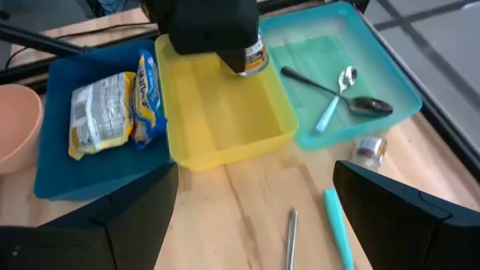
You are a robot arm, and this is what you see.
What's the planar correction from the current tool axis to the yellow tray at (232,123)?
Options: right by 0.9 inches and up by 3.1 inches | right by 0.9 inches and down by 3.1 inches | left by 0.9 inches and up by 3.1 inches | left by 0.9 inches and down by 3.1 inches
left by 0.9 inches and down by 3.1 inches
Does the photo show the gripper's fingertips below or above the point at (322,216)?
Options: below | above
above
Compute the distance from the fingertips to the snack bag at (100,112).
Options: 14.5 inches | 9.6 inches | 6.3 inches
14.5 inches
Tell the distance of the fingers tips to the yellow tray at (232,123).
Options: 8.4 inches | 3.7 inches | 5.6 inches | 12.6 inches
12.6 inches
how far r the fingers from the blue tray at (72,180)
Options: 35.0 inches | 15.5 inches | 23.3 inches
15.5 inches
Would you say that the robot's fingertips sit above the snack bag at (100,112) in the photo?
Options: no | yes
no
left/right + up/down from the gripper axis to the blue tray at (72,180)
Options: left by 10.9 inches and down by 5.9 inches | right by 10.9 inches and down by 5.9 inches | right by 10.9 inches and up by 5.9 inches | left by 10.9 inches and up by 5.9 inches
left by 10.9 inches and down by 5.9 inches
